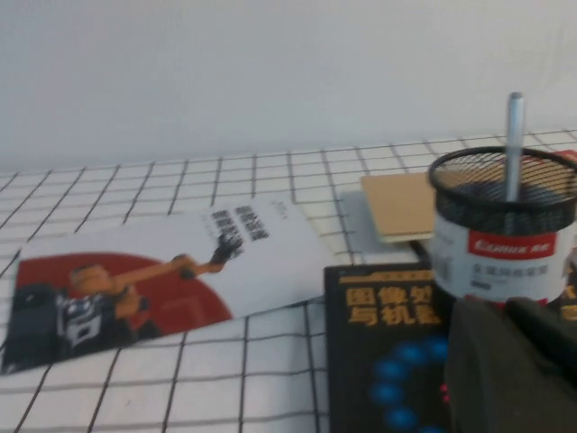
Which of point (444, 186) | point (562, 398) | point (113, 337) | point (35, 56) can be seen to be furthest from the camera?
point (35, 56)

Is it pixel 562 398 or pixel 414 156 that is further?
pixel 414 156

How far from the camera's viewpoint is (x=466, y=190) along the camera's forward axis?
1.168 ft

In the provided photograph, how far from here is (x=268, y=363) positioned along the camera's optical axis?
389mm

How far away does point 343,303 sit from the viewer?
391 mm

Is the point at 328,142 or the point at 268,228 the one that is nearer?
the point at 268,228

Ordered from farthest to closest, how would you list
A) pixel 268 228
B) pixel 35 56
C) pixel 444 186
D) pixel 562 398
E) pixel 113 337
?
1. pixel 35 56
2. pixel 268 228
3. pixel 113 337
4. pixel 444 186
5. pixel 562 398

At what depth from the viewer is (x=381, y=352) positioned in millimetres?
344

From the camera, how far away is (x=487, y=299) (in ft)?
1.075

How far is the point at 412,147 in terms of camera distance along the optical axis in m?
0.745

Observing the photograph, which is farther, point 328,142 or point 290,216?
point 328,142

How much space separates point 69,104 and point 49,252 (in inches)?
10.36

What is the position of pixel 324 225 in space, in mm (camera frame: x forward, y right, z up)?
(561, 42, -2)

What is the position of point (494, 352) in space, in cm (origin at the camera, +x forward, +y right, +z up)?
(8.5, 3.3, -2.0)

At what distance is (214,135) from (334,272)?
393 millimetres

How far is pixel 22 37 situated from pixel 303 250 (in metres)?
0.455

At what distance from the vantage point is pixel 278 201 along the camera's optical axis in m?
0.610

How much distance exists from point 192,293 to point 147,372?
0.301 ft

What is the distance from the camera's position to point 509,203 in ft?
0.968

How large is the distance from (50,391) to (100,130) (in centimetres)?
44.5

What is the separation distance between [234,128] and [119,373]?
0.437 meters

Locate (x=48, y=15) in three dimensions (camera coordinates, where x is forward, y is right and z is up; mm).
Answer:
(667, -284, 252)

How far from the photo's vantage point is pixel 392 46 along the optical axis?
2.315 feet
